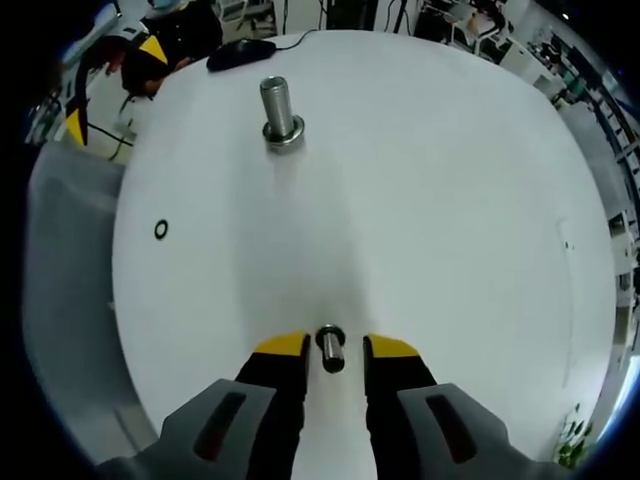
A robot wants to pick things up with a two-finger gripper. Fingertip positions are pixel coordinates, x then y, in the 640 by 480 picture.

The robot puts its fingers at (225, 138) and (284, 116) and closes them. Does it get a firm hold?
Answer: No

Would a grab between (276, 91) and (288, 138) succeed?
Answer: Yes

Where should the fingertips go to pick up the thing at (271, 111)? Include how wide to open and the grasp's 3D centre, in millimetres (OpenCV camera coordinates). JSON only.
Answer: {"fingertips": [[250, 123], [309, 105]], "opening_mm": 47, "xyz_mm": [-36, -100, 137]}

